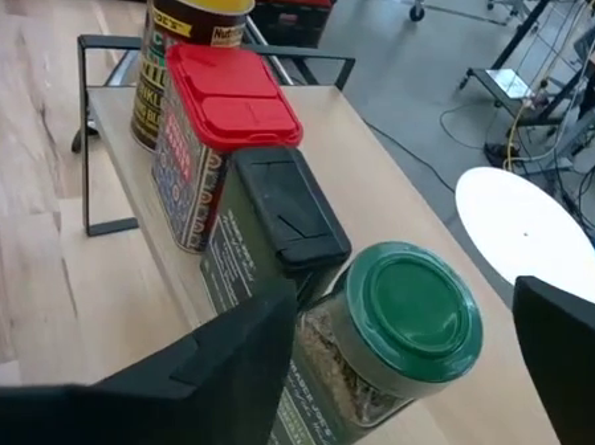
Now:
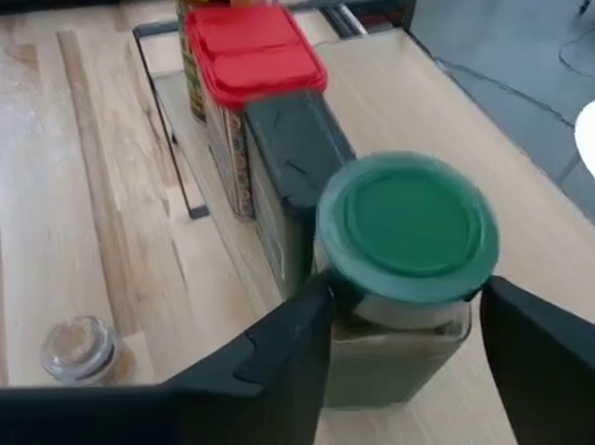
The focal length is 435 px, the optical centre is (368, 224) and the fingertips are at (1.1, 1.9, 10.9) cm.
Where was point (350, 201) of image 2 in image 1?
[373, 279]
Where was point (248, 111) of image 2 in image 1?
[237, 157]
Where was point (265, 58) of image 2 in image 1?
[250, 108]
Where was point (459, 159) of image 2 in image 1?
[387, 213]
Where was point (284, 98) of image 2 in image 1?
[268, 150]
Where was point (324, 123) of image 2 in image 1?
[306, 182]
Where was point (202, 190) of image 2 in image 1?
[140, 214]
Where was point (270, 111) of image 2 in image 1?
[260, 162]
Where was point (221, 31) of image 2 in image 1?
[206, 72]
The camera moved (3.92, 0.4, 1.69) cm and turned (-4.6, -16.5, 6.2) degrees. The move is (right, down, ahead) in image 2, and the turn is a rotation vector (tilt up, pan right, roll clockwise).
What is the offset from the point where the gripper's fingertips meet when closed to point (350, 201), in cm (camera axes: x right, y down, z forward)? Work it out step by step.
Match in image 1: (373, 279)
Lens distortion: small
Without the rotation = (373, 279) rotated by (4.6, 16.5, -6.2) degrees = (506, 238)
Parallax in x = 506 - 350 = 156 px
Pixels from centre = 506 - 368 = 138 px
Depth = (focal length · move right - pixels from centre · move ahead) / parallax = (435 · 3.92 - 138 · 1.69) / 156 = (1705.2 - 233.22) / 156 = 1471.98 / 156 = 9.4 cm
Right of the camera = (x - centre x) · depth / focal length = (350 - 368) · 9.4 / 435 = -0.4 cm
Down from the camera = (y - centre y) · depth / focal length = (201 - 224) · 9.4 / 435 = -0.5 cm
From the fingertips = (right, down, depth) - fingertips = (-0.4, -0.5, 9.4) - (1.1, 1.9, 10.9) = (-1.5, -2.4, -1.5) cm
Is that point where the fingertips would close? no
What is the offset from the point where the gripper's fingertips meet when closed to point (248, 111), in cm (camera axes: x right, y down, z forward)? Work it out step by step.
Match in image 1: (237, 157)
Lens distortion: small
Without the rotation = (237, 157) rotated by (4.6, 16.5, -6.2) degrees = (357, 132)
Parallax in x = 357 - 248 = 109 px
Pixels from centre = 357 - 368 = -11 px
Depth = (focal length · move right - pixels from centre · move ahead) / parallax = (435 · 3.92 - (-11) · 1.69) / 109 = (1705.2 - (-18.59)) / 109 = 1723.79 / 109 = 15.8 cm
Right of the camera = (x - centre x) · depth / focal length = (248 - 368) · 15.8 / 435 = -4.4 cm
Down from the camera = (y - centre y) · depth / focal length = (111 - 224) · 15.8 / 435 = -4.1 cm
From the fingertips = (right, down, depth) - fingertips = (-4.4, -4.1, 15.8) - (1.1, 1.9, 10.9) = (-5.5, -6.0, 4.9) cm
Is that point where the fingertips would close? no
